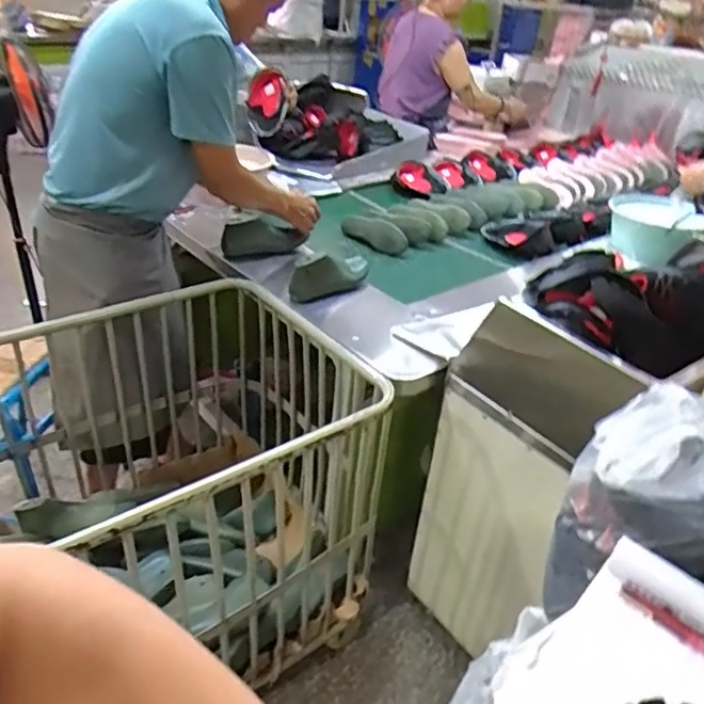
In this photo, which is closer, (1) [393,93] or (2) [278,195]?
(2) [278,195]

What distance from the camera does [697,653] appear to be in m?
0.590

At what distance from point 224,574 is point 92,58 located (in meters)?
1.002

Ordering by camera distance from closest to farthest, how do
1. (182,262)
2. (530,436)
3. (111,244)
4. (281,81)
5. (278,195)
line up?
(530,436) → (111,244) → (278,195) → (281,81) → (182,262)

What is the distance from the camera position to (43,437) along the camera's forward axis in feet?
4.837

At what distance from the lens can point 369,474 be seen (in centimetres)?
121.9

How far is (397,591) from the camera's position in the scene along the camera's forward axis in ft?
5.276

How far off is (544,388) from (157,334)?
872 mm

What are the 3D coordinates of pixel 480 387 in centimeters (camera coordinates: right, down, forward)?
(25.7, 7.1, 122.7)

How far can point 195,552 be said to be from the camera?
4.560 ft

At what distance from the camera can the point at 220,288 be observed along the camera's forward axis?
145.4cm

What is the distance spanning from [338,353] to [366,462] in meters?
0.225

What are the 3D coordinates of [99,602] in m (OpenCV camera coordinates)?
(-0.111, 0.110, 0.270)

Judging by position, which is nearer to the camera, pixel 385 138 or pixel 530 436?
pixel 530 436

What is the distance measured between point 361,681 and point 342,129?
1864 millimetres

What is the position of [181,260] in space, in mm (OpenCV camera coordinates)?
(-561, -301, 2024)

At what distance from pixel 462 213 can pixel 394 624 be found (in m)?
1.239

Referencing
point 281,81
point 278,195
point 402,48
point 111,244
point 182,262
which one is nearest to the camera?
point 111,244

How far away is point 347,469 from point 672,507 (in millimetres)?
844

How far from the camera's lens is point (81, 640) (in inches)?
10.21

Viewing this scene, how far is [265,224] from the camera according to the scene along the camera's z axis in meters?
1.619

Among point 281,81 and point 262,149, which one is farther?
point 262,149

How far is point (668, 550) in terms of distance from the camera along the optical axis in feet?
2.259
